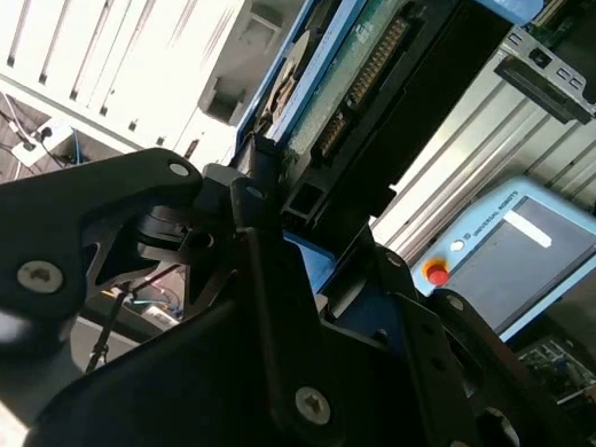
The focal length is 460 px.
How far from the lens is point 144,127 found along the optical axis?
57.7cm

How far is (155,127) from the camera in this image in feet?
1.90

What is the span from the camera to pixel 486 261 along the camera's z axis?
2.196 feet

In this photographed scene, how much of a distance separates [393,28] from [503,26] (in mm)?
24

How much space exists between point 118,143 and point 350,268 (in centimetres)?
53.6

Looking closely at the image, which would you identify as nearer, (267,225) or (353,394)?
(353,394)

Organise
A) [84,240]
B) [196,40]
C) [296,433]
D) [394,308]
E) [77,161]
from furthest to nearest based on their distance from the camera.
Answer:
1. [77,161]
2. [196,40]
3. [394,308]
4. [84,240]
5. [296,433]

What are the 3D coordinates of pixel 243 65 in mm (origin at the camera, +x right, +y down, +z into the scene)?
(-64, -185, 525)

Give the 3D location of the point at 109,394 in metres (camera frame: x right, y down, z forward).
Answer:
(-0.025, 0.023, 0.060)

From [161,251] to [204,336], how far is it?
1.41 inches

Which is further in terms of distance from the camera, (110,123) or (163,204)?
(110,123)

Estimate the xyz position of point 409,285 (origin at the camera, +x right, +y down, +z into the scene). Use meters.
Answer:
(0.029, 0.016, 0.120)

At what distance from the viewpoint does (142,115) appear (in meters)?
0.57

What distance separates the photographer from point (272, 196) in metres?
0.12

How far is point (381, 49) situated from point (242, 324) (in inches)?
2.86

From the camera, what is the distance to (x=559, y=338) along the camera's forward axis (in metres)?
1.95

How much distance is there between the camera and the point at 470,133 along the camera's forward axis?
0.59 m

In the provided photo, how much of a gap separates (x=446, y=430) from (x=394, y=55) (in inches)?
3.16

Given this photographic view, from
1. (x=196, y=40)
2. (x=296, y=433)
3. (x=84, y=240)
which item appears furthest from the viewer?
(x=196, y=40)

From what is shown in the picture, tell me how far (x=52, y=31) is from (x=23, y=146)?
114.5 centimetres

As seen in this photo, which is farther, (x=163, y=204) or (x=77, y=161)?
(x=77, y=161)

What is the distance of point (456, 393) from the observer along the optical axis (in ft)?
0.28

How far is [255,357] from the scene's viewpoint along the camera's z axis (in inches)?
2.88
